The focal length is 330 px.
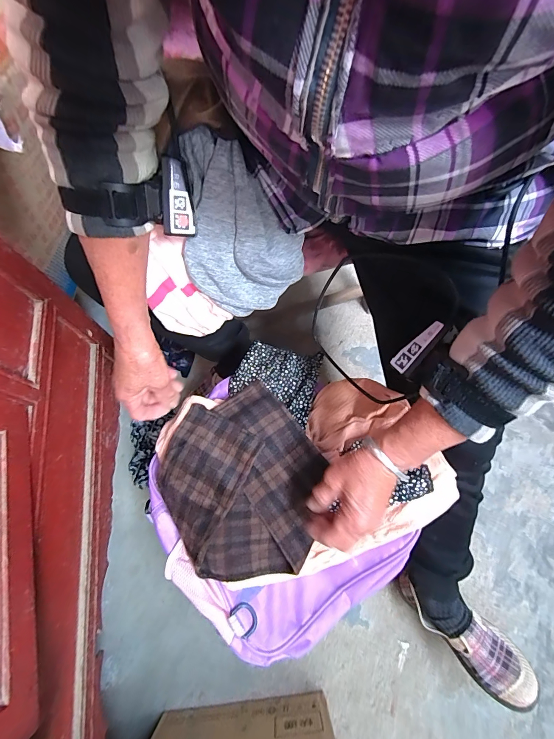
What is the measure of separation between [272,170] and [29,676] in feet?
1.794

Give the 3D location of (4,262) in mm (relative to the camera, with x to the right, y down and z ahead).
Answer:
(-324, -128, 396)

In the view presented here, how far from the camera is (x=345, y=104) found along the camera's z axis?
150 millimetres

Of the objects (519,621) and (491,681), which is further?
(519,621)

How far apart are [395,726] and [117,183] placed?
963mm

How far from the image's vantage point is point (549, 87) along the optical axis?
0.559 ft

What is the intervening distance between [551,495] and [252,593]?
0.713 meters

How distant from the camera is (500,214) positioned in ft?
1.068

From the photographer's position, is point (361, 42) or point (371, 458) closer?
point (361, 42)

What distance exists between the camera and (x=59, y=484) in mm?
452

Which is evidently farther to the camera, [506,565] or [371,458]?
[506,565]

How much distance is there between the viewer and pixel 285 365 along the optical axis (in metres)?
0.520

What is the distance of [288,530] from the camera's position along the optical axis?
433 millimetres

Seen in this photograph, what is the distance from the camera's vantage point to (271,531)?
43.0 cm

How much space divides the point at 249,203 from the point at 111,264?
15.2 cm

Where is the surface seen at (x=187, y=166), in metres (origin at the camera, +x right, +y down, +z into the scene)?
(-0.088, -0.199, 0.326)

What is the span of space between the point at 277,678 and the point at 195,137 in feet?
2.921

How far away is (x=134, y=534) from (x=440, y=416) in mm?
702

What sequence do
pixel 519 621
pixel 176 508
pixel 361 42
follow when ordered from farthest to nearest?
pixel 519 621, pixel 176 508, pixel 361 42

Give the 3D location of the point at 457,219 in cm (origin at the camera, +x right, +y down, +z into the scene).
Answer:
(17.8, -14.8, 32.7)

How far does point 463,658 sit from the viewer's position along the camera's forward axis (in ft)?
1.841

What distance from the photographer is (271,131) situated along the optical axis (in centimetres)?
20.3

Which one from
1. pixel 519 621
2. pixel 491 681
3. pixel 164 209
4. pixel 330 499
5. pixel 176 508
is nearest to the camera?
pixel 164 209
